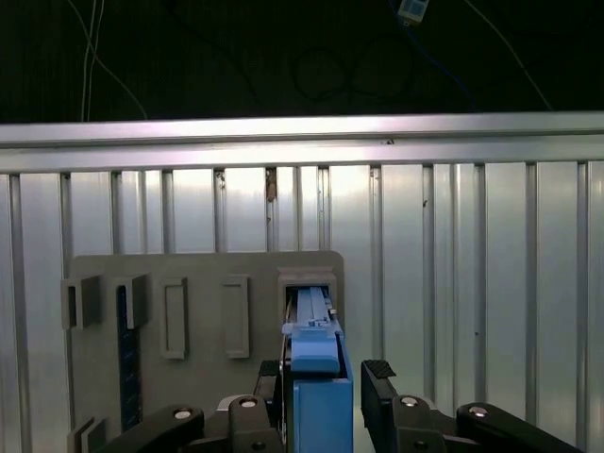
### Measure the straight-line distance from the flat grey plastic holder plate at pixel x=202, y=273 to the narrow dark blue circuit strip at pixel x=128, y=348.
7.4 cm

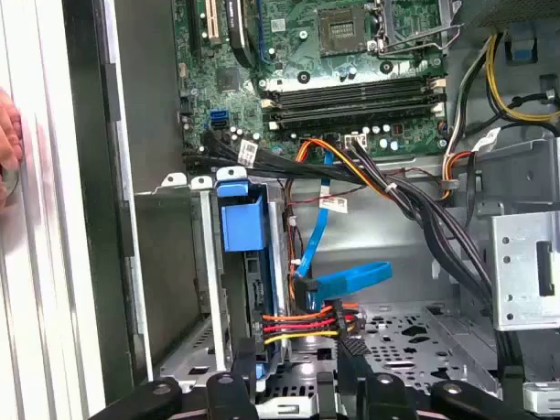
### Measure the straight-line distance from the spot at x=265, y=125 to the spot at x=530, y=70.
24.4 cm

